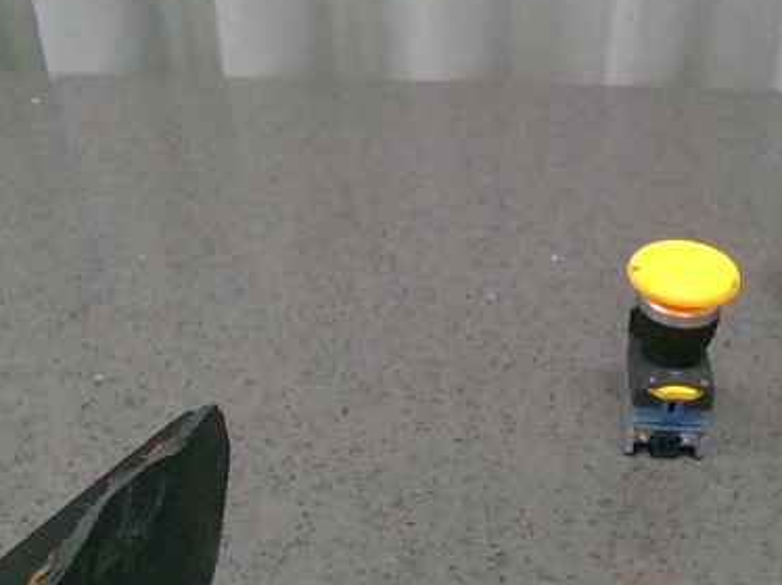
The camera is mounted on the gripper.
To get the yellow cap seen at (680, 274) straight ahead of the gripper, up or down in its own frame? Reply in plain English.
To aim directly at the yellow cap seen at (680, 274), the end effector must shift, in its own frame, down.
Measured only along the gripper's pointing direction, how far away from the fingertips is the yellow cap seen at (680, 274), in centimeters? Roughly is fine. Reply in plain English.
The gripper's remaining advance to be level with the yellow cap seen at (680, 274) is 17 centimeters.
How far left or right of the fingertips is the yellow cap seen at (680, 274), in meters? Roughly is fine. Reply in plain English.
I need to move sideways to line up with the yellow cap seen at (680, 274), and the move is 0.06 meters right.
